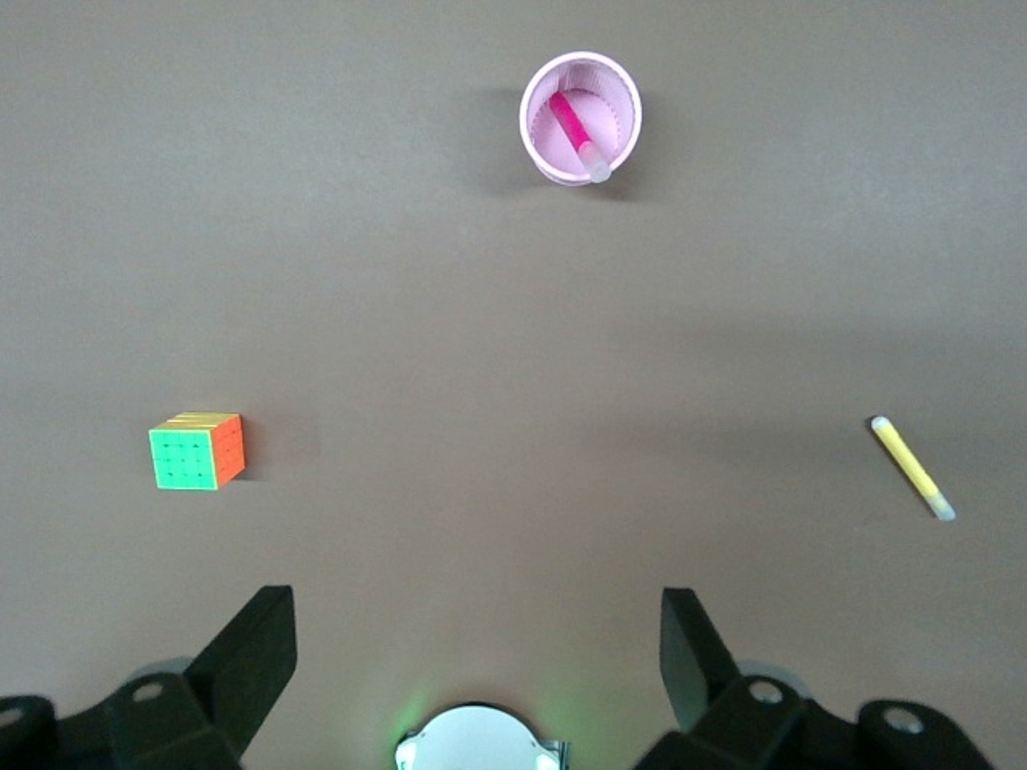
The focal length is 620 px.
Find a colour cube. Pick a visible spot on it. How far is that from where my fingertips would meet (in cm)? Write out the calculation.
Where the fingertips would meet: at (479, 626), depth ≈ 16.4 cm
Colour cube: at (198, 448), depth ≈ 57.9 cm
Ahead = object depth - fingertip depth = 57.9 - 16.4 = 41.5 cm
Right of the fingertips ≈ -29.0 cm
Down from the fingertips ≈ -0.9 cm
Straight-line distance = √(ahead² + right² + down²) = √(41.5² + (-29.0)² + (-0.9)²) = 50.6 cm
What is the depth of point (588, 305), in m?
0.58
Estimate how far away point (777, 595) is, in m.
0.65
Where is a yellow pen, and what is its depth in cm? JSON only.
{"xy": [883, 425], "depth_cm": 59.2}
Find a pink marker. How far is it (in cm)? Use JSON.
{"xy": [562, 108], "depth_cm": 50.4}
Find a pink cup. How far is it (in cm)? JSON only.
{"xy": [597, 87], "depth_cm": 51.1}
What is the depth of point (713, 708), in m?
0.11
